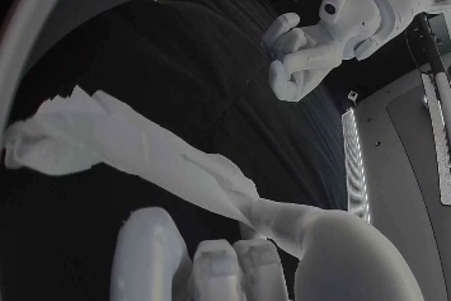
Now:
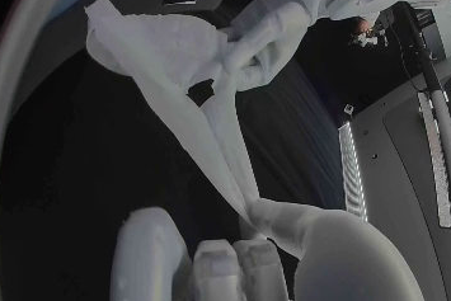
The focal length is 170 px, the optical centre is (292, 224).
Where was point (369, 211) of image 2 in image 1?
[370, 196]
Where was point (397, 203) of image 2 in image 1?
[398, 190]
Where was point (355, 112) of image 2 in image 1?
[358, 99]
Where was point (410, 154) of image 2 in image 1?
[413, 142]
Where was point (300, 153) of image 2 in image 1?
[302, 134]
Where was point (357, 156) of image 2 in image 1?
[360, 143]
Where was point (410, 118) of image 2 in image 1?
[415, 107]
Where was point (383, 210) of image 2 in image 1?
[384, 196]
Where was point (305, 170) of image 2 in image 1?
[307, 152]
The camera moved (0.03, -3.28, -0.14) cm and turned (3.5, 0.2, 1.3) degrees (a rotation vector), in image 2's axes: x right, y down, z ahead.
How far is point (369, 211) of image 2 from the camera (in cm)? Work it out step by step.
Match in image 1: (370, 196)
Lens distortion: too large to triangulate
Estimated depth ≈ 165.0 cm
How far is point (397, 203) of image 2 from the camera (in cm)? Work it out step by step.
Match in image 1: (398, 190)
Lens distortion: too large to triangulate
Estimated depth ≈ 145.8 cm
